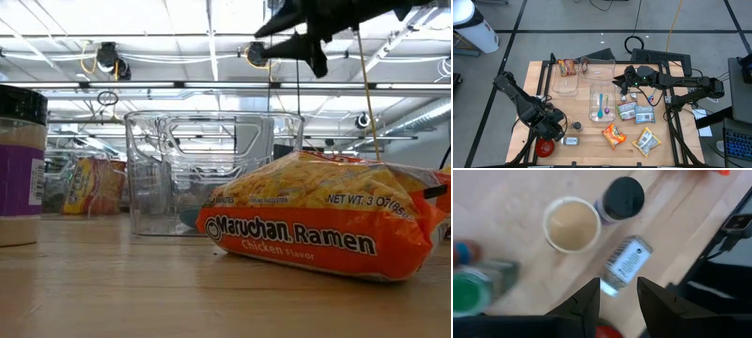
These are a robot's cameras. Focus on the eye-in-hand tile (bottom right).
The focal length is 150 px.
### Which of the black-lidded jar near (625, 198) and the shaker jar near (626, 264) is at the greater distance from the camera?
shaker jar

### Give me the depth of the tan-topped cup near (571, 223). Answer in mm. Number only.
152

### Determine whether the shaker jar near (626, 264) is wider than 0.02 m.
yes

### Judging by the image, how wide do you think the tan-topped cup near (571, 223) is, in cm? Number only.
5.8

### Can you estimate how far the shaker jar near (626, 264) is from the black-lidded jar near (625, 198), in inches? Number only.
4.4

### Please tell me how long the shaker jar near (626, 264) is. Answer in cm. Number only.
10.7

